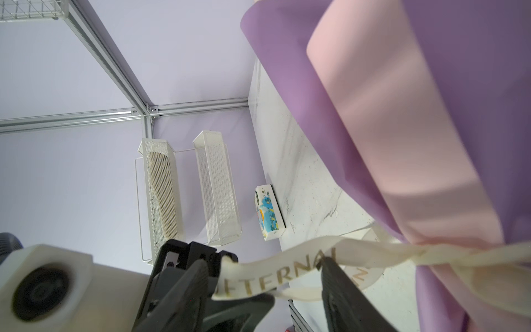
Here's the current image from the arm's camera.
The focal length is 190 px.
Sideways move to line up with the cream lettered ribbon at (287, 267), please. Just about 1.4 centimeters to the right.
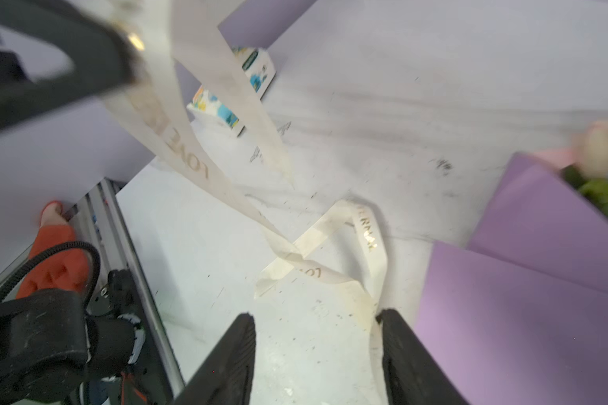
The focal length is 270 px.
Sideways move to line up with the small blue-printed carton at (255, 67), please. Just about 9.4 centimeters to the left.
